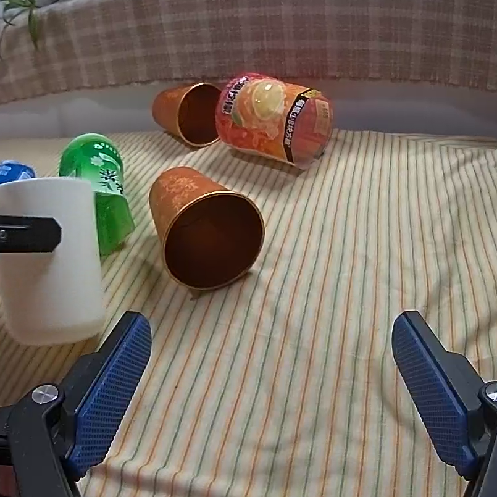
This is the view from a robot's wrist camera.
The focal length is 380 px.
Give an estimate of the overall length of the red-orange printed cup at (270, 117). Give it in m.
It's 0.11 m long.

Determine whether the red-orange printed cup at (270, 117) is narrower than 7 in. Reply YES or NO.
YES.

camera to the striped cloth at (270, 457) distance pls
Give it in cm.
That's 16 cm.

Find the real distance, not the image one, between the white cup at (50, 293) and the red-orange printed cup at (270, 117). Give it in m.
Approximately 0.24 m.

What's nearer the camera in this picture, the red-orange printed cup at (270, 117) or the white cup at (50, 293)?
It looks like the white cup is nearer.

